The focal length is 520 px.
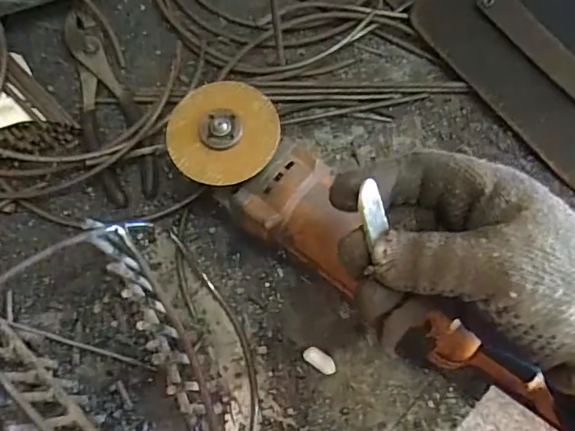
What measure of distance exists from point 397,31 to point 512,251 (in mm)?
311

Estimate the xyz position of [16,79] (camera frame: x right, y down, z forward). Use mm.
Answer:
(-228, -114, 437)

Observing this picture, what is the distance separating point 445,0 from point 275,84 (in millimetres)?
159

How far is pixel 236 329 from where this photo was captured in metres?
0.39

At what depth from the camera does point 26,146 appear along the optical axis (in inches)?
16.81

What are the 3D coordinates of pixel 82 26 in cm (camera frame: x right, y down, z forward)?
(-18.7, -17.3, 47.3)

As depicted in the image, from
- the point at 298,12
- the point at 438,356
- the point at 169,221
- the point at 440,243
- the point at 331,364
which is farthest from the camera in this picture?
the point at 298,12

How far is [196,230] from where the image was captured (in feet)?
1.38

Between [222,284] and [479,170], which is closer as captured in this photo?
[479,170]

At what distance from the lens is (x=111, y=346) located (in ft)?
1.26

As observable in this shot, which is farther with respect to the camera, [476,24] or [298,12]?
[298,12]

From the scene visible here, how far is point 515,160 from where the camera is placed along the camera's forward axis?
0.43 metres

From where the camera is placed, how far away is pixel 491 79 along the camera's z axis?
1.399ft

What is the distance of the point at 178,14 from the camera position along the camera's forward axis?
0.49 meters

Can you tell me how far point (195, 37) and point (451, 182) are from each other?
12.54 inches

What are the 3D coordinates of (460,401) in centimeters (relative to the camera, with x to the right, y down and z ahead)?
(12.2, 13.1, 36.5)

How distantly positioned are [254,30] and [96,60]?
5.67 inches

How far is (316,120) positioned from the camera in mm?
454

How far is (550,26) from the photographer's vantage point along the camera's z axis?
0.40 metres

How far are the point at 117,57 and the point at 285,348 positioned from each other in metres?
0.30

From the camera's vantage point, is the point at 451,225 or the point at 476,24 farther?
the point at 476,24

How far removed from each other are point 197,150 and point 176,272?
0.11 m

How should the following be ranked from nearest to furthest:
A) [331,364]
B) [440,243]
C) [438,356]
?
[440,243] → [438,356] → [331,364]
